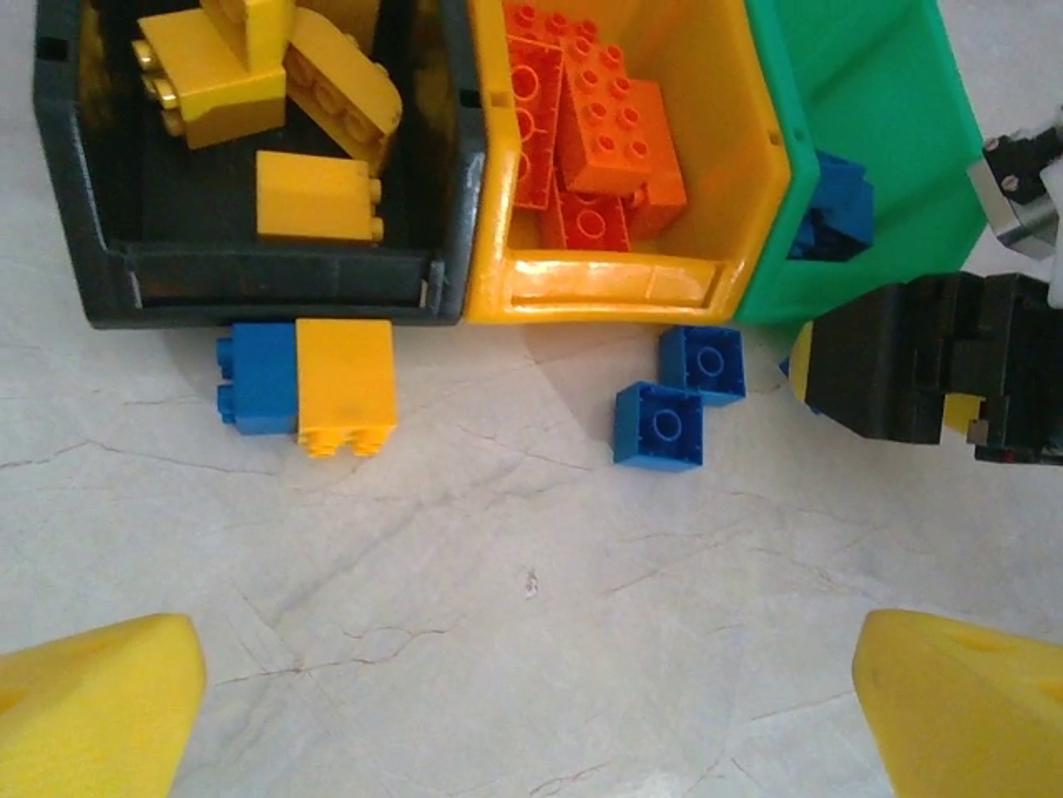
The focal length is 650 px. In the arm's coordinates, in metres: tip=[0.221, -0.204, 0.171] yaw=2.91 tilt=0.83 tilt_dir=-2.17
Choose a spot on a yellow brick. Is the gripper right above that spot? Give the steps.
Yellow brick: at (349, 406)
Spot straight below the gripper: (364, 626)
Offset right in the image ≈ -0.014 m
Offset up in the image ≈ 0.070 m
Image right, in the arm's axes = (cos(yaw), sin(yaw)) = (cos(2.91), sin(2.91)) = (-0.973, 0.230)
Image up, in the arm's axes = (-sin(yaw), cos(yaw)) = (-0.230, -0.973)
Move = offset right × image right + offset up × image up = -0.014 × (-0.973, 0.230) + 0.070 × (-0.230, -0.973) = (-0.002, -0.071) m
Target = tip + move = (0.221, -0.204) + (-0.002, -0.071) = (0.219, -0.275) m
Length of the move = √((-0.002)² + (-0.071)²) = 0.071 m
Lined up (within 0.02 m)? 0.071 ≥ 0.02, so no
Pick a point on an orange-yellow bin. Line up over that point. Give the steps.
Orange-yellow bin: at (688, 278)
Spot straight below the gripper: (364, 626)
Offset right in the image ≈ 0.114 m
Offset up in the image ≈ 0.133 m
Image right, in the arm's axes = (cos(yaw), sin(yaw)) = (cos(2.91), sin(2.91)) = (-0.973, 0.230)
Image up, in the arm's axes = (-sin(yaw), cos(yaw)) = (-0.230, -0.973)
Move = offset right × image right + offset up × image up = 0.114 × (-0.973, 0.230) + 0.133 × (-0.230, -0.973) = (-0.142, -0.103) m
Target = tip + move = (0.221, -0.204) + (-0.142, -0.103) = (0.079, -0.307) m
Length of the move = √((-0.142)² + (-0.103)²) = 0.175 m
Lined up before the move (within 0.02 m)? 0.175 ≥ 0.02, so no
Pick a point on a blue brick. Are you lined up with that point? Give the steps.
Blue brick: at (256, 356)
Spot straight below the gripper: (364, 626)
Offset right in the image ≈ -0.045 m
Offset up in the image ≈ 0.083 m
Image right, in the arm's axes = (cos(yaw), sin(yaw)) = (cos(2.91), sin(2.91)) = (-0.973, 0.230)
Image up, in the arm's axes = (-sin(yaw), cos(yaw)) = (-0.230, -0.973)
Move = offset right × image right + offset up × image up = -0.045 × (-0.973, 0.230) + 0.083 × (-0.230, -0.973) = (0.025, -0.091) m
Target = tip + move = (0.221, -0.204) + (0.025, -0.091) = (0.246, -0.295) m
Length of the move = √(0.025² + (-0.091)²) = 0.094 m
Lined up (within 0.02 m)? 0.094 ≥ 0.02, so no
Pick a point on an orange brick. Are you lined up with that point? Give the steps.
Orange brick: at (655, 206)
Spot straight below the gripper: (364, 626)
Offset right in the image ≈ 0.107 m
Offset up in the image ≈ 0.171 m
Image right, in the arm's axes = (cos(yaw), sin(yaw)) = (cos(2.91), sin(2.91)) = (-0.973, 0.230)
Image up, in the arm's axes = (-sin(yaw), cos(yaw)) = (-0.230, -0.973)
Move = offset right × image right + offset up × image up = 0.107 × (-0.973, 0.230) + 0.171 × (-0.230, -0.973) = (-0.143, -0.142) m
Target = tip + move = (0.221, -0.204) + (-0.143, -0.142) = (0.078, -0.346) m
Length of the move = √((-0.143)² + (-0.142)²) = 0.202 m
Lined up (within 0.02 m)? 0.202 ≥ 0.02, so no
